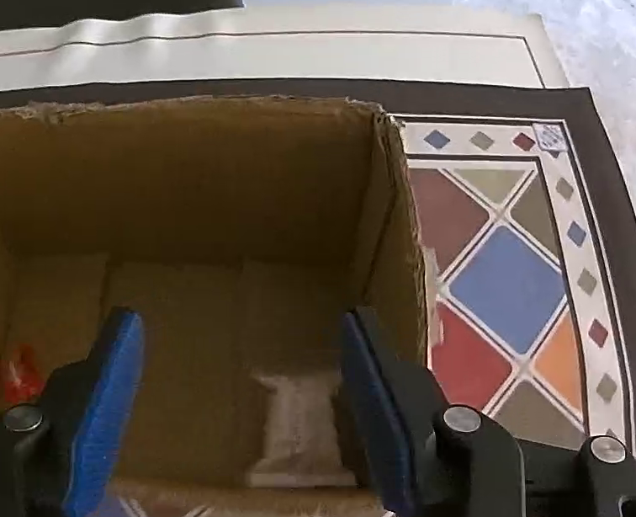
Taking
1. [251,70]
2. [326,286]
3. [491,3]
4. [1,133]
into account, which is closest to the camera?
[1,133]

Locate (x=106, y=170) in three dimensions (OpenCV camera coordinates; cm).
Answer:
(-9.9, -4.0, 22.6)

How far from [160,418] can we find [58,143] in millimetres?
164

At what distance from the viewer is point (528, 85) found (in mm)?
404

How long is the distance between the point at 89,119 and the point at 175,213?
78 mm

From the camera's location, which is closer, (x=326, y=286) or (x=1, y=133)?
(x=1, y=133)

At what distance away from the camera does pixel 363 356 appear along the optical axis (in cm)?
10.4

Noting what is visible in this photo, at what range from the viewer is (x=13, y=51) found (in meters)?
0.411

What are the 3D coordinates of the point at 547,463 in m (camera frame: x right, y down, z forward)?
(0.039, 0.035, 0.077)

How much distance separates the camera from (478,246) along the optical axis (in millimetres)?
339

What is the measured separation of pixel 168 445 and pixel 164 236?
0.396 ft

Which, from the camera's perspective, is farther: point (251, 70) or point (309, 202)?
point (251, 70)

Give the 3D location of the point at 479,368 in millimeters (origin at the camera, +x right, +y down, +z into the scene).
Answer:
(99, 69, 304)

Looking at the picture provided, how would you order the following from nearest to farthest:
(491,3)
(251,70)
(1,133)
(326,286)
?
(1,133) < (326,286) < (251,70) < (491,3)

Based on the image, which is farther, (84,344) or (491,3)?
(491,3)

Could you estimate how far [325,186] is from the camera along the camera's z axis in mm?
239

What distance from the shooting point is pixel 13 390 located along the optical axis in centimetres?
26.9

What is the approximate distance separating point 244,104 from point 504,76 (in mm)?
299

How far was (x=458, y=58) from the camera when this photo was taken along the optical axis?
16.29 inches

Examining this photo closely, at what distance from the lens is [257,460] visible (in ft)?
0.890

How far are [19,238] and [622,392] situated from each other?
0.404 metres

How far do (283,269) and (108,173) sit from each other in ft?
0.408

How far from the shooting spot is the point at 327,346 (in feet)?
0.980
